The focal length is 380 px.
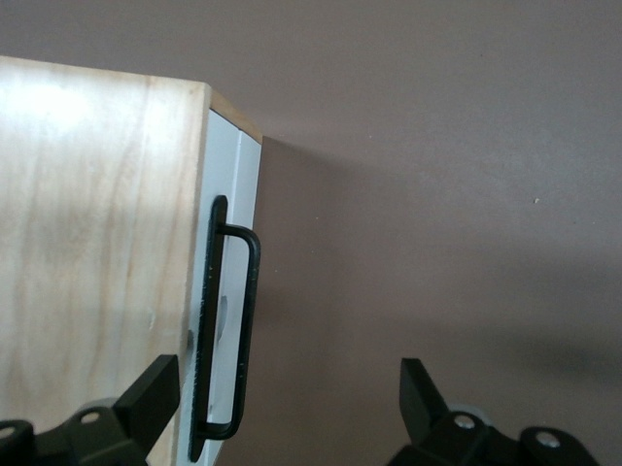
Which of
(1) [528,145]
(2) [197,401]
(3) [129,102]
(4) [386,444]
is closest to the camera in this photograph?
(3) [129,102]

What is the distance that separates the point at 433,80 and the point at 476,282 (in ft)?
0.76

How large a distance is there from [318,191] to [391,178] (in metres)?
0.08

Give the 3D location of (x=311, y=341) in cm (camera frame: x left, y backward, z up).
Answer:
(0.3, -44.4, -12.3)

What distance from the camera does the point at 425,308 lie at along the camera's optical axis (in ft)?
1.43

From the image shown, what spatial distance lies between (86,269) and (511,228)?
41.2 centimetres

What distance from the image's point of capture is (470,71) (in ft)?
1.33

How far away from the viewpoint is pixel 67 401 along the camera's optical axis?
23.1 cm

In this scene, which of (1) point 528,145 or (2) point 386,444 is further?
(2) point 386,444

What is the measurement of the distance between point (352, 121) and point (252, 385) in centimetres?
33.0

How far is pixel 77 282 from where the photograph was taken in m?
0.22

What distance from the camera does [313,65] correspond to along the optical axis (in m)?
0.41

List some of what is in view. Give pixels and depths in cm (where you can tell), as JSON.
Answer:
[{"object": "drawer", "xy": [224, 281], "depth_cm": 30.0}, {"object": "handle", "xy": [230, 329]}]

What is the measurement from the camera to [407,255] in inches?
16.93

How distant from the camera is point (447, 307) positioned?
0.43 m

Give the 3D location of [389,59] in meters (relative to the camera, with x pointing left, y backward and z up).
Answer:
(-0.082, -0.407, 0.193)

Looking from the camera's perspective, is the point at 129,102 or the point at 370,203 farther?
the point at 370,203

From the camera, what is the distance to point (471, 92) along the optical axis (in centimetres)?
40.9
